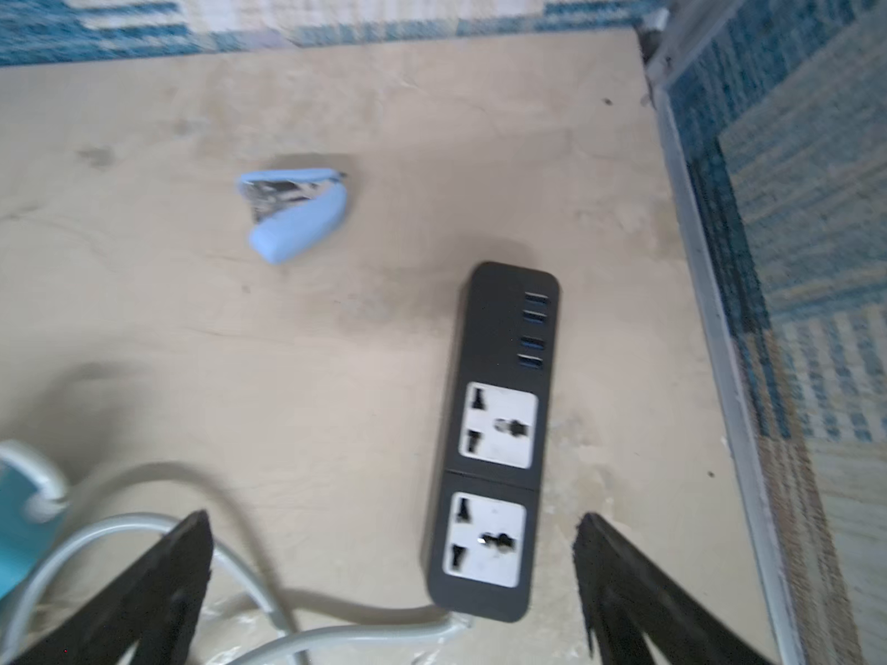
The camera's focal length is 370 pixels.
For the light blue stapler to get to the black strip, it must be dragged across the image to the right.
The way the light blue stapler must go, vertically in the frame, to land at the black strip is down.
